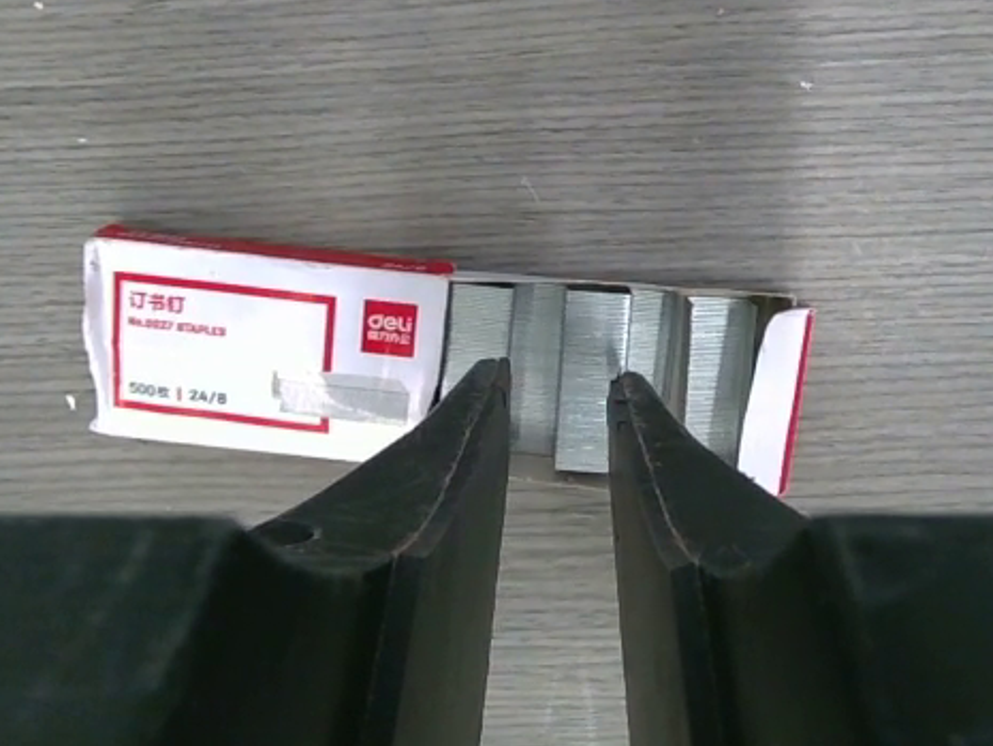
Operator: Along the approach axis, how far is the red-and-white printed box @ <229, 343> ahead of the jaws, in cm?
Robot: 1.0 cm.
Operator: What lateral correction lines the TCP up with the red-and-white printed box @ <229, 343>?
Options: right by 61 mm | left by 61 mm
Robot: left by 61 mm
